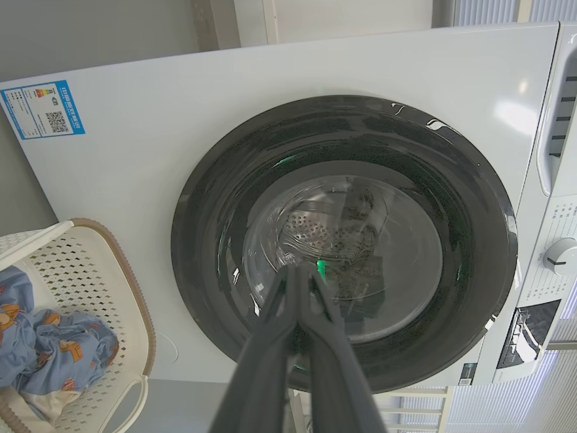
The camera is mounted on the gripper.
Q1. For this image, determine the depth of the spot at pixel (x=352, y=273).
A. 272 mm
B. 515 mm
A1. B. 515 mm

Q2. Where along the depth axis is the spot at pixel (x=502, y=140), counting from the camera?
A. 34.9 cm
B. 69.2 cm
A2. A. 34.9 cm

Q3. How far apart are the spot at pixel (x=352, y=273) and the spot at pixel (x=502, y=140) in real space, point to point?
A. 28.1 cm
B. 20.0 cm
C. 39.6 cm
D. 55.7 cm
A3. A. 28.1 cm

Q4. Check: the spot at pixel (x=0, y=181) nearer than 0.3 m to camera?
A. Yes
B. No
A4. B. No

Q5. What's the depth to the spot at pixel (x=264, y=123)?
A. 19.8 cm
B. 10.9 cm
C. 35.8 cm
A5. C. 35.8 cm

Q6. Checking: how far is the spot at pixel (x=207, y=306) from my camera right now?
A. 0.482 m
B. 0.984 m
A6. A. 0.482 m

